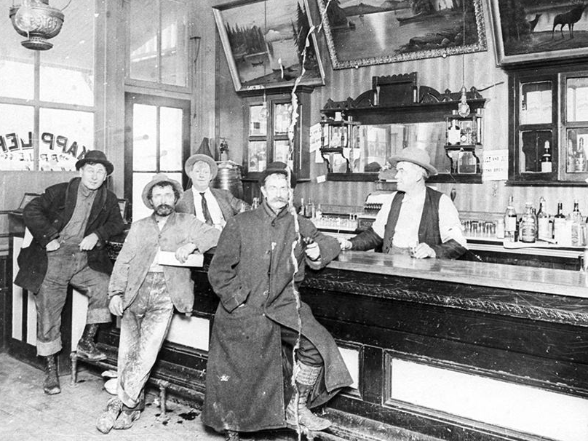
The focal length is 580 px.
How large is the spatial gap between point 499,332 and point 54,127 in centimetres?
431

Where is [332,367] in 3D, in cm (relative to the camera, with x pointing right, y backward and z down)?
(18, -268, 67)

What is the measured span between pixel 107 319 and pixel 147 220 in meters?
1.05

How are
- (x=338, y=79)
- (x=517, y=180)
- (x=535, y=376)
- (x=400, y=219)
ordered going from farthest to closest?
(x=338, y=79), (x=517, y=180), (x=400, y=219), (x=535, y=376)

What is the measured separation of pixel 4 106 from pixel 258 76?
268cm

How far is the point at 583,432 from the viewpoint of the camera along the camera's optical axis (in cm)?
223

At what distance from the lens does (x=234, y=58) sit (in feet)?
21.8

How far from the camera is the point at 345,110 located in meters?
5.79

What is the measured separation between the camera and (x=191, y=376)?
361 centimetres

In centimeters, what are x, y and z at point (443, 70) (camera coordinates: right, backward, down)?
(140, -534, -141)

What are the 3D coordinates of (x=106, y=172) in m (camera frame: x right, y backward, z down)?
(-1.40, -4.37, -0.36)

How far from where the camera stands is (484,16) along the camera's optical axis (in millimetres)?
4944

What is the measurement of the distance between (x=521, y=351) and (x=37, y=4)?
116 inches

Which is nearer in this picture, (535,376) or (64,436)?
(535,376)

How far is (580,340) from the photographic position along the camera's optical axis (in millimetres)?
2226

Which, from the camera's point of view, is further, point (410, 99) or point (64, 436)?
point (410, 99)

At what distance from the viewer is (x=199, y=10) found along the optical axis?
6.80 metres

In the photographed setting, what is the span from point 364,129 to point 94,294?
3.08 meters

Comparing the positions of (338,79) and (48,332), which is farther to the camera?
(338,79)

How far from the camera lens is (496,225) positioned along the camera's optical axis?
496 centimetres

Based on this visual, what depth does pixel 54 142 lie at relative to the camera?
522cm

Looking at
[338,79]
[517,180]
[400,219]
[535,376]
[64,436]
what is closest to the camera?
[535,376]

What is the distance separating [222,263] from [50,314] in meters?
1.96
